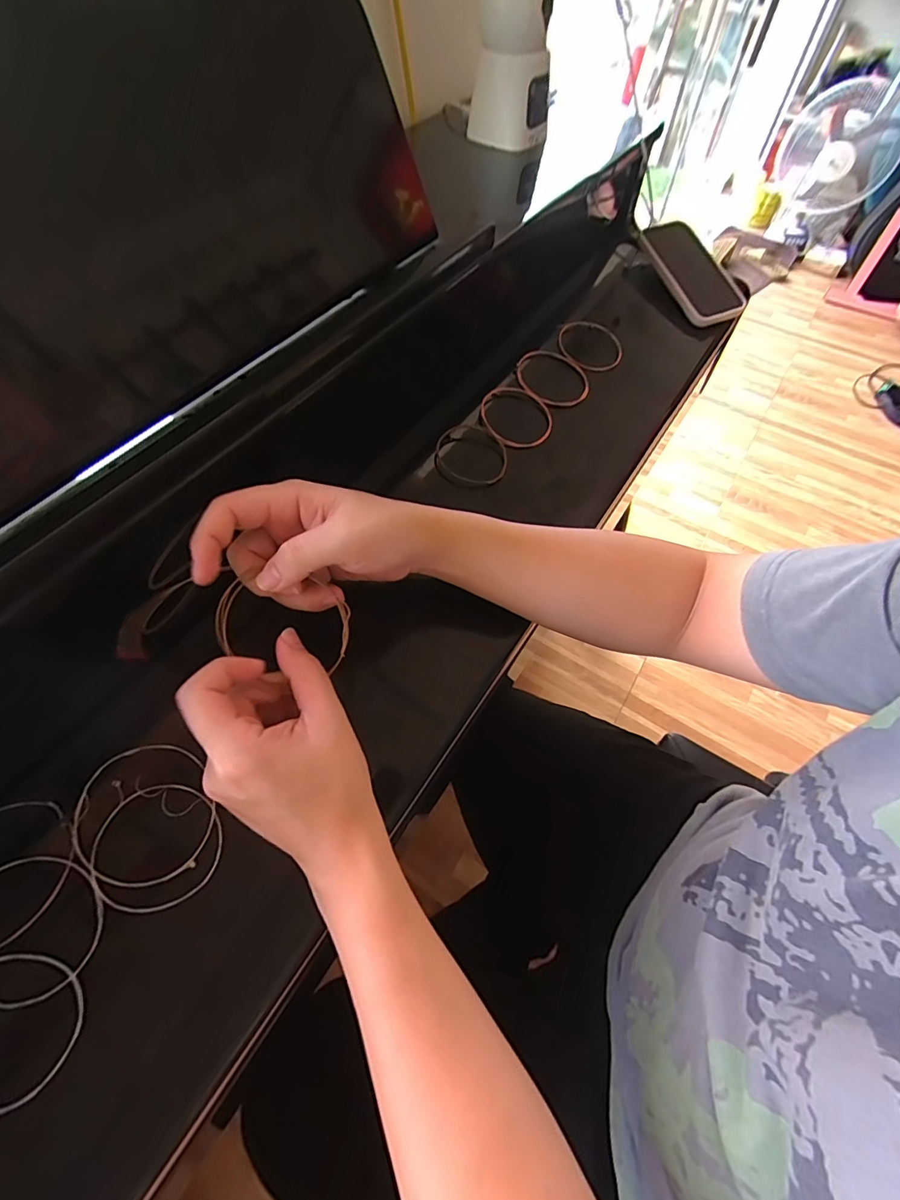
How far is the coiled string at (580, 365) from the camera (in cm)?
50.5
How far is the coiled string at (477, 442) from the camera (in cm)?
42.9
